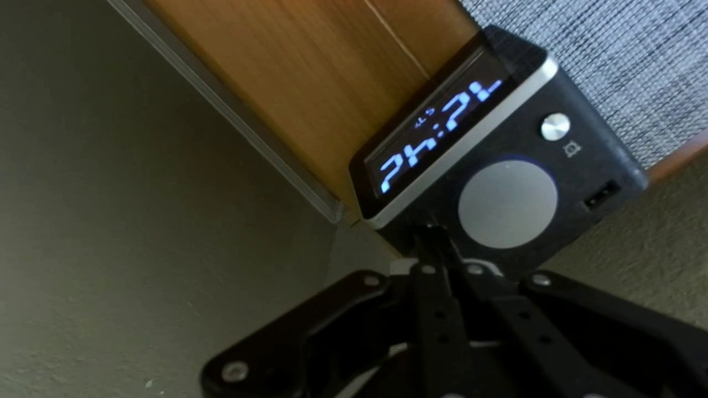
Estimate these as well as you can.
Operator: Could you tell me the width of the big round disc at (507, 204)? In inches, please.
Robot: 1.5 inches or so.
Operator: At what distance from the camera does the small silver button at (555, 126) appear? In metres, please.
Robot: Approximately 0.154 metres.
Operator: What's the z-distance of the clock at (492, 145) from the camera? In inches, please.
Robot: I'd say 6.2 inches.
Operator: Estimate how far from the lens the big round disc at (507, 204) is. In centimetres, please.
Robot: I'd say 16.5 centimetres.
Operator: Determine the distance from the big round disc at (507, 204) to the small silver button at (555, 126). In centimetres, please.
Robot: ~3.4 centimetres
